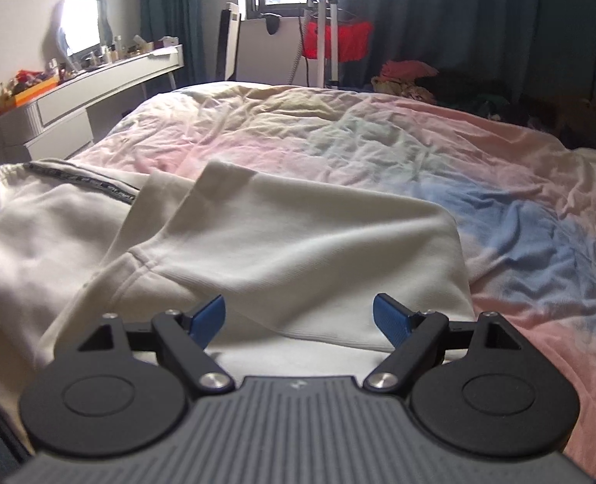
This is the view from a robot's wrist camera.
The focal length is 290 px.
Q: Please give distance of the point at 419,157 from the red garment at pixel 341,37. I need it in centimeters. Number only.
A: 100.2
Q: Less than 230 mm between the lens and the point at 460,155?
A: No.
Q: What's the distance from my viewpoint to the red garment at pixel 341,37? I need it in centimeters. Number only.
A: 104.4
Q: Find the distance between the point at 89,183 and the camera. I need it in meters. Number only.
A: 0.284
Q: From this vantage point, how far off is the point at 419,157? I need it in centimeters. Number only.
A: 42.0
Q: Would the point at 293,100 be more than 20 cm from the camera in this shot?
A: Yes.
